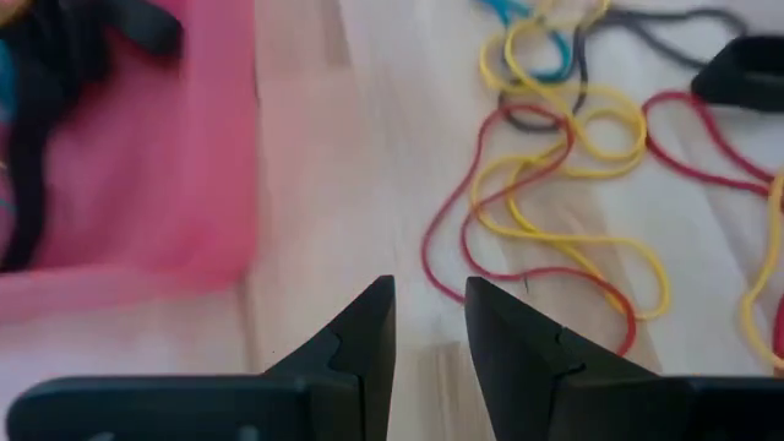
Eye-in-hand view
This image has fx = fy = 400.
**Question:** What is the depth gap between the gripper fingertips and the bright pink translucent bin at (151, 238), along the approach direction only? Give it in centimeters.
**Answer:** 4.8 centimetres

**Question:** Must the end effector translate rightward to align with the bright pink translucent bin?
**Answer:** No

